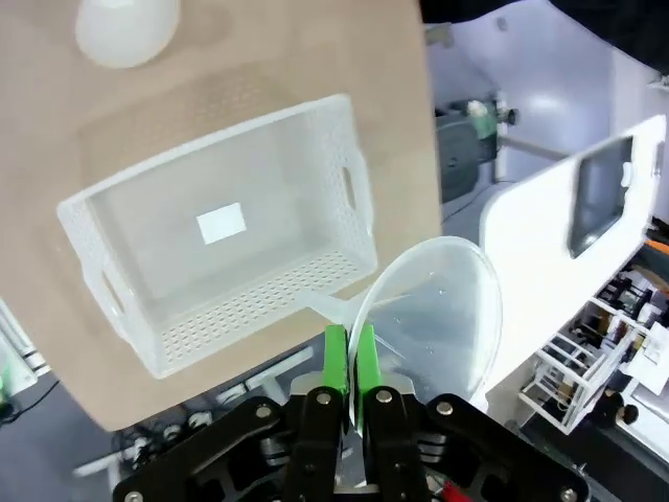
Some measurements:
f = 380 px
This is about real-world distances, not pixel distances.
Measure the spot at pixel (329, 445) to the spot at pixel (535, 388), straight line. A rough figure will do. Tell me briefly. Around 4000 mm, point to point.
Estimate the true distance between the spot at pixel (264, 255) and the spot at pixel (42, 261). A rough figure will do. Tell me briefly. Just about 267 mm.
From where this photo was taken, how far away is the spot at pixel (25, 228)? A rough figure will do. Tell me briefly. Close to 300 mm.
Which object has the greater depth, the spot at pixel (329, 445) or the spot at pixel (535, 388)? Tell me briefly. The spot at pixel (535, 388) is farther.
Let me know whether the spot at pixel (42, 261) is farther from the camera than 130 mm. Yes
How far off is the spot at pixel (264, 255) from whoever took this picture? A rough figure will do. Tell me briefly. Maybe 456 mm.
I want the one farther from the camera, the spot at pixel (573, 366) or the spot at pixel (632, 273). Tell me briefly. That would be the spot at pixel (632, 273).
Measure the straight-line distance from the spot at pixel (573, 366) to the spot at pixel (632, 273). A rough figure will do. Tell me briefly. It's about 1611 mm.
